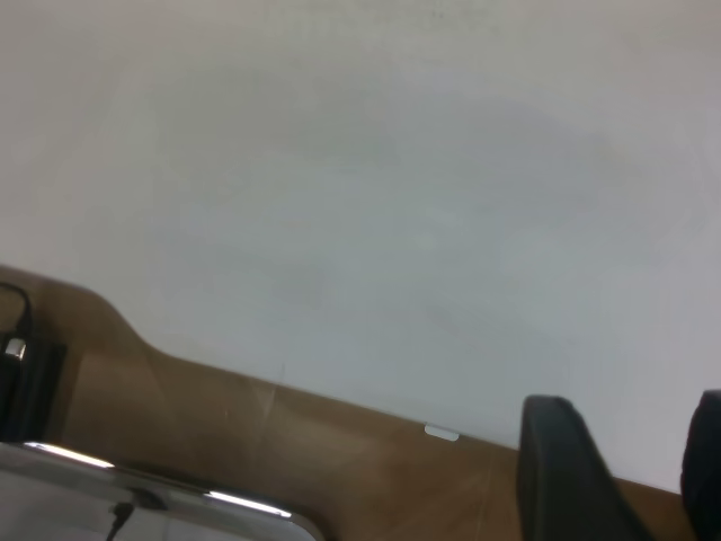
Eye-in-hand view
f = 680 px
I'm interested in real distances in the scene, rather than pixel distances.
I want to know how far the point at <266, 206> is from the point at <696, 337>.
They're about 26.2 centimetres apart.
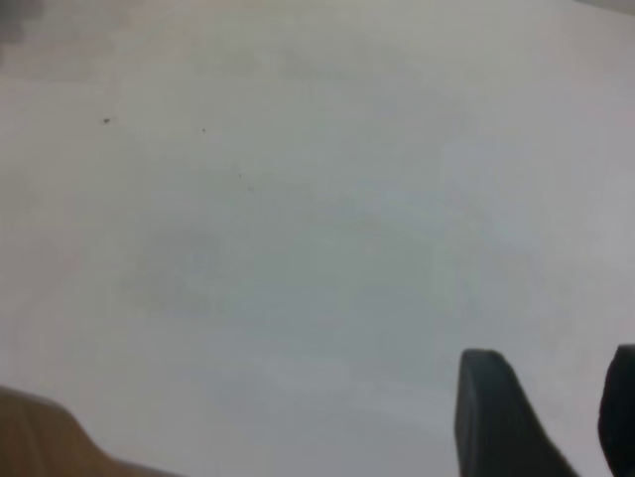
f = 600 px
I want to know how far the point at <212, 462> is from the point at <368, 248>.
They're about 20.3 centimetres apart.
